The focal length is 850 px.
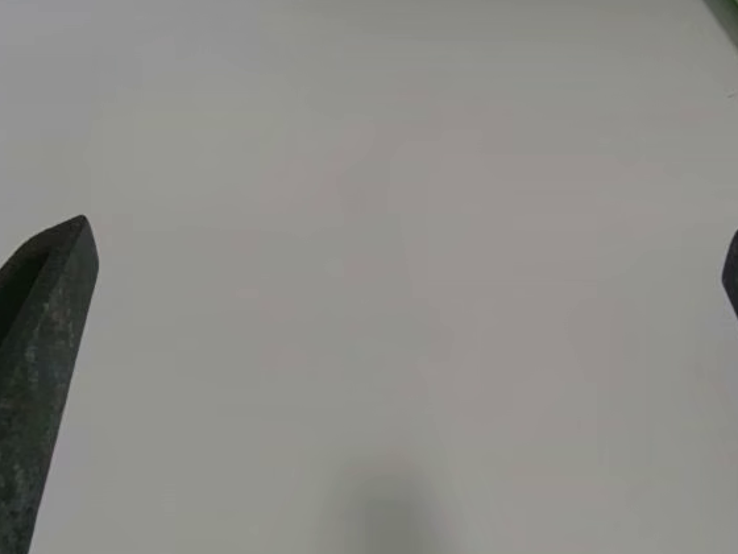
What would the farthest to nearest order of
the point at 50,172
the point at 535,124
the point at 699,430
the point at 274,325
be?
the point at 535,124 > the point at 50,172 > the point at 274,325 > the point at 699,430

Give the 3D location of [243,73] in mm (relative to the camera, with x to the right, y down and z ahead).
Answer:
(-51, -82, 341)

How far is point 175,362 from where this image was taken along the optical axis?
23.0cm

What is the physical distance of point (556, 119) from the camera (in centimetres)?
31.5

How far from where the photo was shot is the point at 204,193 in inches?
11.14

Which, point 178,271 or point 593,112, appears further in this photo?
point 593,112

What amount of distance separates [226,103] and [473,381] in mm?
159

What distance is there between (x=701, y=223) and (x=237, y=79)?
0.180 metres

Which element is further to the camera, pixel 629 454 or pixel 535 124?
pixel 535 124

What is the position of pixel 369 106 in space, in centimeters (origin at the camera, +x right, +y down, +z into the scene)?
(0.0, -6.5, 32.2)

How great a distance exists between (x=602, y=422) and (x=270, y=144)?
6.02 inches

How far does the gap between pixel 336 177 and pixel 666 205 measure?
4.29 inches

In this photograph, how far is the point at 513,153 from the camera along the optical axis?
30.0 centimetres

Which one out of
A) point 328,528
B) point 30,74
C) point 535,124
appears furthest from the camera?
point 30,74

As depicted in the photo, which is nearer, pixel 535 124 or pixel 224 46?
pixel 535 124

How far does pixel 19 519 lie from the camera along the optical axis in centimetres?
9.1

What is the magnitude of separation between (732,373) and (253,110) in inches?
7.44

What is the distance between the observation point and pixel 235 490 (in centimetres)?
20.2

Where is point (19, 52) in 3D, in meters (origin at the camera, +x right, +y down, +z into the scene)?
(-0.148, -0.095, 0.353)

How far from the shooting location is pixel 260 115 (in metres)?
0.318

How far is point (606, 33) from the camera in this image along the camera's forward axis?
1.199 feet

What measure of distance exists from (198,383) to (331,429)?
38 millimetres

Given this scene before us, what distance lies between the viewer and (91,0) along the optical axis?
15.26 inches
